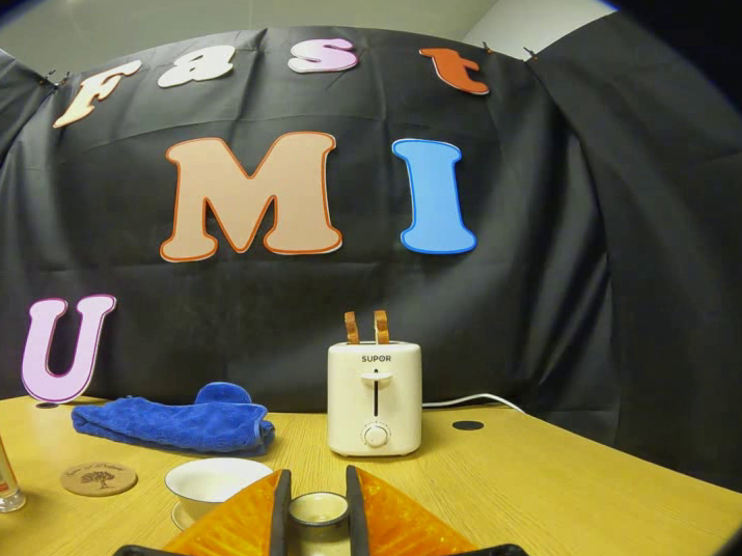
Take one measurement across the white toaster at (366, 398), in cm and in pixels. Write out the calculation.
Real size ≈ 12.6 cm
Edges: (327, 398), (421, 398)
Apparent size = 421 - 327 = 94 px
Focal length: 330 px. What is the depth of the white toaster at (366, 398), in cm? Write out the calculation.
Depth = focal length · real size / apparent size = 330 · 12.6 / 94 = 44.2 cm
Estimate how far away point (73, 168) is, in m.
0.63
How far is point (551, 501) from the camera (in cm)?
23.1
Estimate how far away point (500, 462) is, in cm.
36.1
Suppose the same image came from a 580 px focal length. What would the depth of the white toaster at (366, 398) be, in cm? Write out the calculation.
Depth = focal length · real size / apparent size = 580 · 12.6 / 94 = 77.7 cm
